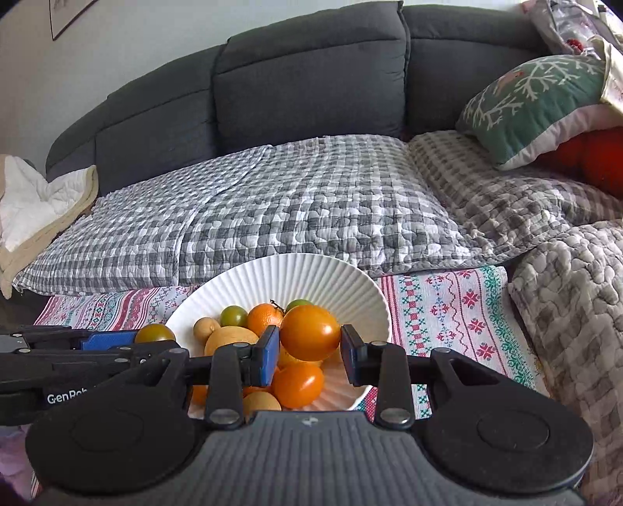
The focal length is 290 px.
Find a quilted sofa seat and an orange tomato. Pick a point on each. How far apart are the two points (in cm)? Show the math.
Quilted sofa seat: at (296, 210), depth ~ 36.1 cm
Orange tomato: at (310, 332), depth ~ 13.7 cm
Offset in the image plane ~ 10.2 cm
Depth offset = 36.1 - 13.7 = 22.4 cm
Straight-line distance = sqrt(offset in the image plane**2 + depth offset**2) = sqrt(10.2**2 + 22.4**2) = 24.6 cm
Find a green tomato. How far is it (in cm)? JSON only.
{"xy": [155, 333], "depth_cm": 17.6}
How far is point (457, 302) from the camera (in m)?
0.243
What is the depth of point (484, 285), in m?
0.234
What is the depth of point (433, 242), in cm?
28.3
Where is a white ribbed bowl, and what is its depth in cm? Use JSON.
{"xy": [343, 284], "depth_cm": 27.1}
